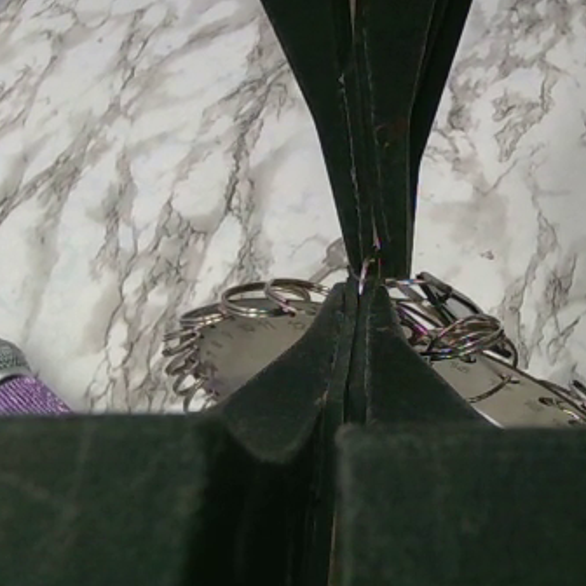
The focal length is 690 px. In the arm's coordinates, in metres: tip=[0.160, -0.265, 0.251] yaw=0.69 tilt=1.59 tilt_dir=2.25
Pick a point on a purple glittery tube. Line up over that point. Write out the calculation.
Purple glittery tube: at (20, 393)
Where the gripper would land: (474, 575)
Gap right in the picture: about -0.246 m
Gap up in the picture: about 0.094 m
Picture right, in the arm's axes = (cos(yaw), sin(yaw)) = (cos(0.69), sin(0.69)) = (0.771, 0.637)
Picture up, in the arm's axes = (-sin(yaw), cos(yaw)) = (-0.637, 0.771)
Move = gap right * picture right + gap up * picture up = -0.246 * (0.771, 0.637) + 0.094 * (-0.637, 0.771) = (-0.250, -0.084) m
Goal = tip + move = (0.160, -0.265) + (-0.250, -0.084) = (-0.090, -0.349) m
Length of the move = sqrt((-0.250)^2 + (-0.084)^2) = 0.264 m
Lined up before the move (within 0.02 m)? 0.264 >= 0.02, so no
